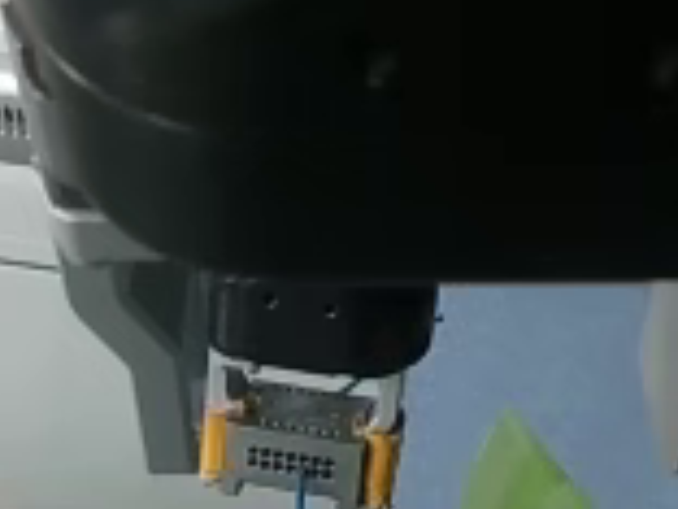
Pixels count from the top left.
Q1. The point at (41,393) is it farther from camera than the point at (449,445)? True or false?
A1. True

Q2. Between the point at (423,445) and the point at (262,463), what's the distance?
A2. 55.1 centimetres

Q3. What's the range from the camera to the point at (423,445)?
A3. 93.1 centimetres

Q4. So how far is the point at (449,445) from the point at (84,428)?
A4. 33.2 centimetres

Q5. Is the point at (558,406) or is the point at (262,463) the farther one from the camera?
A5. The point at (558,406)

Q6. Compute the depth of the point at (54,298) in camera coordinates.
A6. 106.8 centimetres

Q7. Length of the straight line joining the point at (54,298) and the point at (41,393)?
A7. 8.2 centimetres

